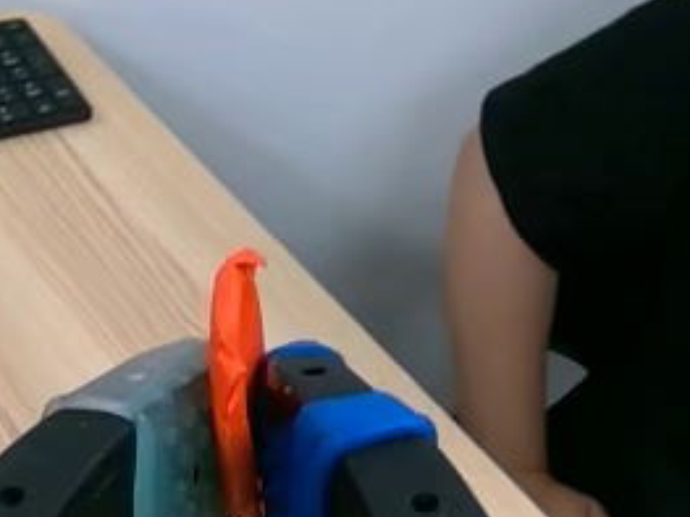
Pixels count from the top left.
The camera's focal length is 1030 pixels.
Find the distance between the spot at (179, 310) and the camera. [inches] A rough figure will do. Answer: Close to 24 in.
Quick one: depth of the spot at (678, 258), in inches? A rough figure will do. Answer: Maybe 25 in.
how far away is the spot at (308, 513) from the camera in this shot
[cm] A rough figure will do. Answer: Close to 10 cm.
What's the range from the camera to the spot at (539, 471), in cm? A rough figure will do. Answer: Maybe 77 cm.
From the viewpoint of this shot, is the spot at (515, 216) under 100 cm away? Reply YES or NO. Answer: YES
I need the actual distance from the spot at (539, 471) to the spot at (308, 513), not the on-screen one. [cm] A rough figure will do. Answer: Close to 69 cm.
